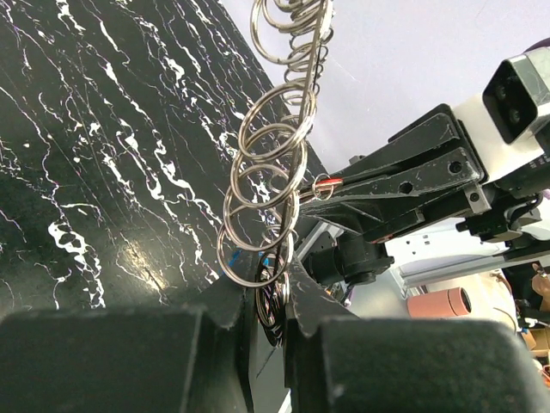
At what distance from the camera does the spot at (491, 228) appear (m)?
0.313 metres.
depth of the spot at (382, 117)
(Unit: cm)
74.8 centimetres.
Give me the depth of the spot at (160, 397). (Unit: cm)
3.9 centimetres.
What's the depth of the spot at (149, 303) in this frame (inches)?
15.4 inches.
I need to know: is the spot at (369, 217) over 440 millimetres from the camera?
No.
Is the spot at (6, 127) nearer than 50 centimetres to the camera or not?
Yes.
